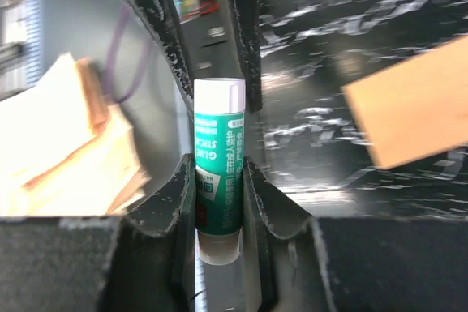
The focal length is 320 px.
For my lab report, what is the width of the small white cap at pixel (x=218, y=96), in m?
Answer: Roughly 0.012 meters.
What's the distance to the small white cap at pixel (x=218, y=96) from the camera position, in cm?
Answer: The depth is 11.0 centimeters.
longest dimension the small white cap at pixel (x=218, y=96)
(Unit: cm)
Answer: 1.9 centimeters or so.
